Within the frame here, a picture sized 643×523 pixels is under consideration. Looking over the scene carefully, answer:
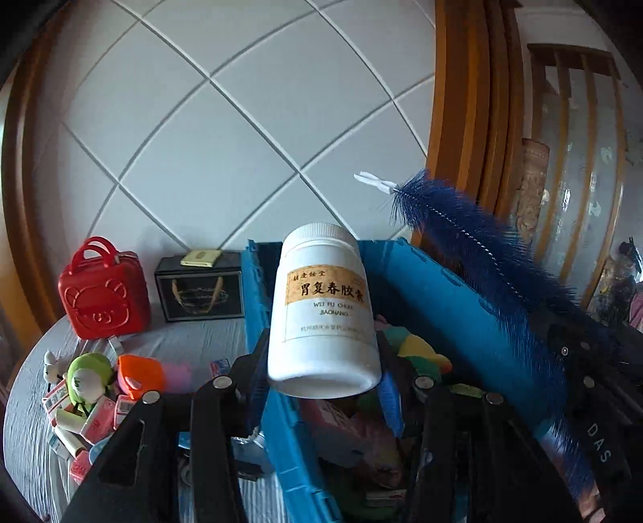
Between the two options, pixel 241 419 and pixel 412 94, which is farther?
pixel 412 94

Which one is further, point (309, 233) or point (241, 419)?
point (309, 233)

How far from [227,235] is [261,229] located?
0.369 ft

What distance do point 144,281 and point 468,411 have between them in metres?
0.795

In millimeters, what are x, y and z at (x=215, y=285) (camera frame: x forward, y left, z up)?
(665, 304, -39)

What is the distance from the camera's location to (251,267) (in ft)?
1.355

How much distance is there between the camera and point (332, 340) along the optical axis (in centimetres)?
8.2

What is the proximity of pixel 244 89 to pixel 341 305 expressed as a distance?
2.435 ft

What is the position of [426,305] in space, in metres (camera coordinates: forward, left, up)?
(0.531, -0.244, -0.076)

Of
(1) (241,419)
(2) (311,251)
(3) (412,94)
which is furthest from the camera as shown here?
(3) (412,94)

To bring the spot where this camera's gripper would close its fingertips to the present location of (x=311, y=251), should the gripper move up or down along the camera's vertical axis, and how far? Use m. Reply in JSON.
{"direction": "up", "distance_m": 0.044}

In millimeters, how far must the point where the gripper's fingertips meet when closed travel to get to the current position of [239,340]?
602

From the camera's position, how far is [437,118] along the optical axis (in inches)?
25.37

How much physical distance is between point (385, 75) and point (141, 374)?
3.487 ft

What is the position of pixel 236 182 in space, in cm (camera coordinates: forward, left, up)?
(67.7, 25.1, 26.8)

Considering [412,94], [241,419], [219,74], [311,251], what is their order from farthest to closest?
1. [412,94]
2. [219,74]
3. [311,251]
4. [241,419]

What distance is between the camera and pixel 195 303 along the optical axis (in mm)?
669

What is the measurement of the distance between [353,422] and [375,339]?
1.036 feet

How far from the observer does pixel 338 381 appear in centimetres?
8.4

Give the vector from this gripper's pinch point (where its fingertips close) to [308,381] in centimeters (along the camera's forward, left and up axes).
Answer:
(-4.8, 0.4, -0.4)

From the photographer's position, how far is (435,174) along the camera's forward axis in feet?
2.355

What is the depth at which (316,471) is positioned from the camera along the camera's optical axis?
0.139 meters

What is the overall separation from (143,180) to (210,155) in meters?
0.233

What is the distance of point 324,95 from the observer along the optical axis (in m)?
0.615

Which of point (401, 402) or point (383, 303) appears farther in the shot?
point (383, 303)

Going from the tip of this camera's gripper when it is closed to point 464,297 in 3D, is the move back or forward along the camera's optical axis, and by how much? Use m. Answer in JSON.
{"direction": "forward", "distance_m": 0.297}

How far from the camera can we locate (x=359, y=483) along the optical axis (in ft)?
0.878
